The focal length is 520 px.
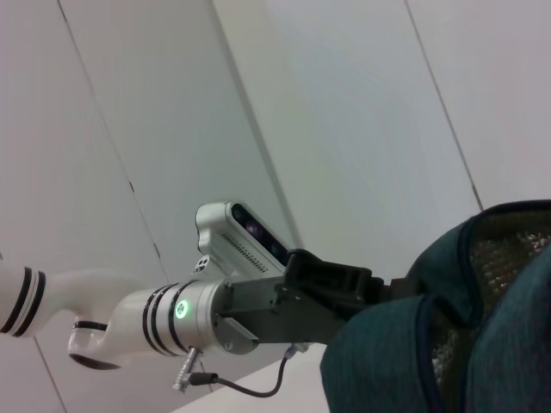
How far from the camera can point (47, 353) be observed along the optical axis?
4.140 feet

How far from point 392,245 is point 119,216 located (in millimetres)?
734

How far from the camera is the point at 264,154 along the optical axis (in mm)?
1380

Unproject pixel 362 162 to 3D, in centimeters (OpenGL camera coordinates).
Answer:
(13.9, 8.0, -89.9)

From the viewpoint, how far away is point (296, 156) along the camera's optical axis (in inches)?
46.31

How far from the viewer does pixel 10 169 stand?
4.169ft

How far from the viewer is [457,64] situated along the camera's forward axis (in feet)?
1.976

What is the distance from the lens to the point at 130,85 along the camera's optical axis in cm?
134.9

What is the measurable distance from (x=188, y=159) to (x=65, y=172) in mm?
304

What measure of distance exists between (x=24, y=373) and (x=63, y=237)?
1.085 ft

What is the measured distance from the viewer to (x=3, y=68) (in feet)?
4.194

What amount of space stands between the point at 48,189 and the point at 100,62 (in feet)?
1.139

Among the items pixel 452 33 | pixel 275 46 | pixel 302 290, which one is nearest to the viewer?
pixel 302 290

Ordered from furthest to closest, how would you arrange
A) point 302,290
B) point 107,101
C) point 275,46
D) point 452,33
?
1. point 107,101
2. point 275,46
3. point 452,33
4. point 302,290

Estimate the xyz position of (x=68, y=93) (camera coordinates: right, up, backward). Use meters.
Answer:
(-0.532, 0.288, -1.314)

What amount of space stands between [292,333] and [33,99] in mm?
1191

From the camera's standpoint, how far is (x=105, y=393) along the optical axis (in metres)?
1.294

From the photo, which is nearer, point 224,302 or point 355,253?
point 224,302

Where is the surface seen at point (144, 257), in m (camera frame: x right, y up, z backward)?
(-0.351, -0.126, -1.337)

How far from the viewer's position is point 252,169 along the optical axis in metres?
1.408

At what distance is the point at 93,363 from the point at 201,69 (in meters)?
1.070

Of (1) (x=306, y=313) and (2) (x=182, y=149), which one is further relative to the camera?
(2) (x=182, y=149)

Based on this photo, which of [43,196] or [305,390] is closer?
[305,390]
